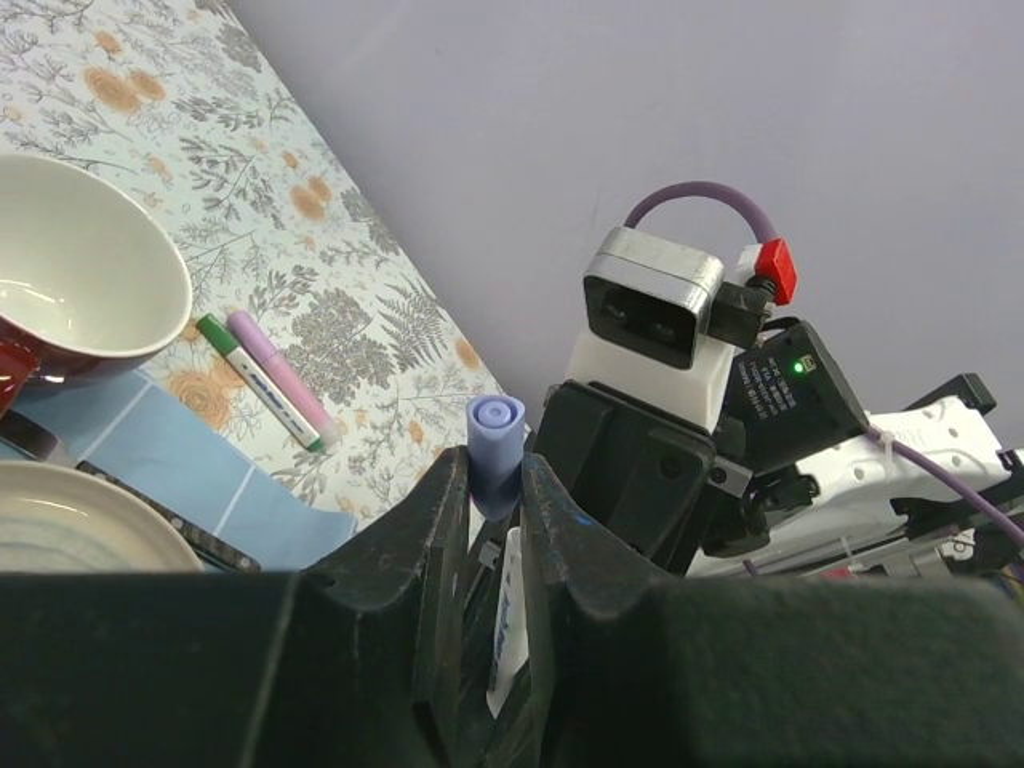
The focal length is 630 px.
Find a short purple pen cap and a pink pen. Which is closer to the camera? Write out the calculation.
Short purple pen cap: at (496, 416), depth ≈ 13.3 cm
Pink pen: at (244, 327), depth ≈ 44.3 cm
Compare the depths: 13.3 < 44.3
Closer: short purple pen cap
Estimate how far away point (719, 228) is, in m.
0.666
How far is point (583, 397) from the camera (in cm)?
22.3
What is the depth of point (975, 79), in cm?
55.5
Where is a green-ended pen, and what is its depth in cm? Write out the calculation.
Location: (212, 327)
Edges: (202, 317), (320, 449)
Size in pixels = √((320 − 202)² + (449 − 317)²) = 177 px
Physical size ≈ 12.4 cm
Distance = focal length × physical size ÷ size in pixels = 630 × 12.4 ÷ 177 = 44.1 cm
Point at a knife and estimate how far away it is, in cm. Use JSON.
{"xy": [29, 439], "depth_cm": 30.9}
